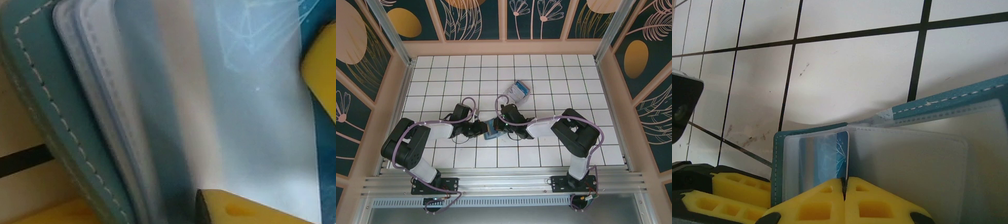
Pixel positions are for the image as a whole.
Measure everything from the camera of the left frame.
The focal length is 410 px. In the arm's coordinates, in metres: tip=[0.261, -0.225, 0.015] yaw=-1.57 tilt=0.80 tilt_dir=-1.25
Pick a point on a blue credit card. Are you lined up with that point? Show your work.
Blue credit card: at (271, 16)
Where the gripper would land, going straight down: (162, 208)
Error right in the picture ≈ 0.025 m
Error up in the picture ≈ 0.043 m
Picture right, in the arm's axes = (cos(yaw), sin(yaw)) = (cos(-1.57), sin(-1.57)) = (0.001, -1.000)
Picture up, in the arm's axes = (-sin(yaw), cos(yaw)) = (1.000, 0.001)
Move = error right × picture right + error up × picture up = 0.025 × (0.001, -1.000) + 0.043 × (1.000, 0.001) = (0.043, -0.025) m
New position = tip + move = (0.261, -0.225) + (0.043, -0.025) = (0.304, -0.250) m
Length of the move = √(0.043² + (-0.025)²) = 0.050 m
Lined up (within 0.02 m)? 0.050 ≥ 0.02, so no
